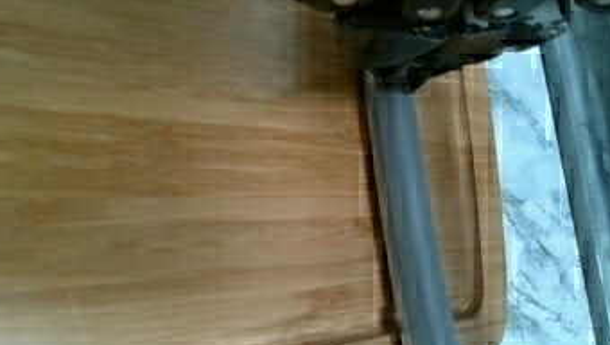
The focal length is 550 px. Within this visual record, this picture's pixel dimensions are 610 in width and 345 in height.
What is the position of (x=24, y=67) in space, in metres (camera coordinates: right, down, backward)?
(-0.070, -0.026, -0.138)

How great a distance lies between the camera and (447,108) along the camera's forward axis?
9.00 inches

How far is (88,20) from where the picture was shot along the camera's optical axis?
5.90 inches

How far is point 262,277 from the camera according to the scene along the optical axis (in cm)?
16.3

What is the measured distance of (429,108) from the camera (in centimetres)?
22.3

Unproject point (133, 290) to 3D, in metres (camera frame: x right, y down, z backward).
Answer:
(-0.044, 0.030, -0.142)

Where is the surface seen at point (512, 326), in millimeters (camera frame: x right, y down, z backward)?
(95, 70, -255)

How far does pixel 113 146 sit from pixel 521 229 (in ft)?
0.676

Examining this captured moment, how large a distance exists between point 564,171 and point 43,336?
0.272 m

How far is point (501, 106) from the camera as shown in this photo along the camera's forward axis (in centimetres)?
28.8

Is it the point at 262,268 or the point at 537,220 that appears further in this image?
the point at 537,220

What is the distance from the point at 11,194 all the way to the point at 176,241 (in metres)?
0.042

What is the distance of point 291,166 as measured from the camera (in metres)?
0.178

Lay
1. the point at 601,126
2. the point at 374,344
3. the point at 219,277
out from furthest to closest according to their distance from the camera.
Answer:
the point at 601,126, the point at 374,344, the point at 219,277

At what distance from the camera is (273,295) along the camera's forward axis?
16.4 cm

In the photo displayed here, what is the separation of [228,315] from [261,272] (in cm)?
1.6

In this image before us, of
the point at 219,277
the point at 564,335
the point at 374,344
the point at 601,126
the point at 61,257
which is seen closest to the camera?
the point at 61,257

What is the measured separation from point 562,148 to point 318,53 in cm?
18.1

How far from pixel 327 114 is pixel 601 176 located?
0.646ft

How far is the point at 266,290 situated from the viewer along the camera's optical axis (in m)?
0.163

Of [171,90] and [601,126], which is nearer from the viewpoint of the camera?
[171,90]

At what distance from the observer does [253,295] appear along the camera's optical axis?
160 millimetres

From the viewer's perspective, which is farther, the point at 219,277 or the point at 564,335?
the point at 564,335
